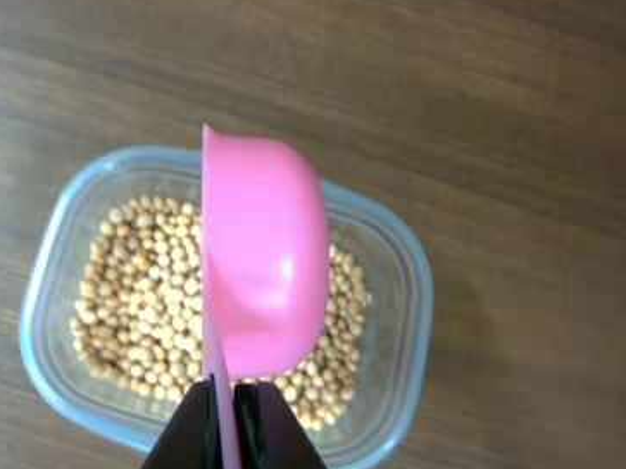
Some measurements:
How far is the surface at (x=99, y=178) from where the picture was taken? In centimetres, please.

22.0 centimetres

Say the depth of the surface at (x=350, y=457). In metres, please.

0.225 metres

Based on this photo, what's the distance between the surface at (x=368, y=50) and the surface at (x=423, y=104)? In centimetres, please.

4.5 centimetres

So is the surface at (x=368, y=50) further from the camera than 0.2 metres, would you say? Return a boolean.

True

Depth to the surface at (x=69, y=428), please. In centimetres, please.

26.8 centimetres

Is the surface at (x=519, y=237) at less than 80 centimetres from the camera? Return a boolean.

True

